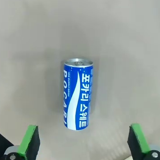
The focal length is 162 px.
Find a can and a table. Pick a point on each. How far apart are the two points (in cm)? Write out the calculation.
Can: pixel (79, 100), depth ≈ 27.8 cm
Table: pixel (18, 39), depth ≈ 31.1 cm
Difference in the image plane ≈ 17.0 cm
Depth difference = 31.1 - 27.8 = 3.3 cm
Distance = √(difference in the image plane² + depth difference²) = √(17.0² + 3.3²) = 17.3 cm
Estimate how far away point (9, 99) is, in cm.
37.0
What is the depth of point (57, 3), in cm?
27.3
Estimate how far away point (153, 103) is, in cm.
31.1
